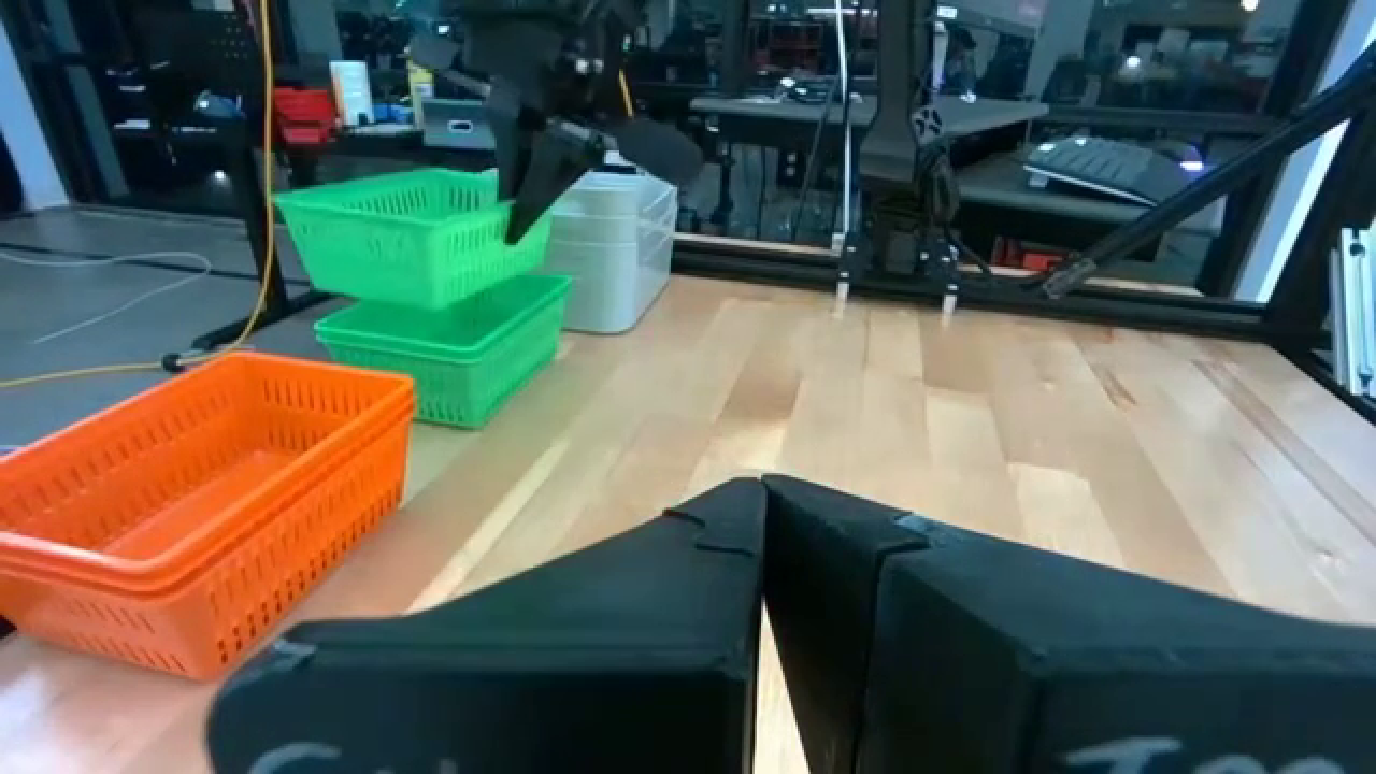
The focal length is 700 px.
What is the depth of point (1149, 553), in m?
0.399
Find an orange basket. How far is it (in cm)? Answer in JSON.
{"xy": [188, 506], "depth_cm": 36.4}
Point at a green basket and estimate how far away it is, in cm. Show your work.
Pixel: (398, 233)
Edge pixels: (293, 239), (547, 239)
Apparent span = 547 - 293 = 254 px
Actual span ≈ 16.2 cm
Distance = focal length × actual span / apparent span = 700 × 16.2 / 254 = 44.6 cm
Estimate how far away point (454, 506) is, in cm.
39.6
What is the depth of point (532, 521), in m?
0.389
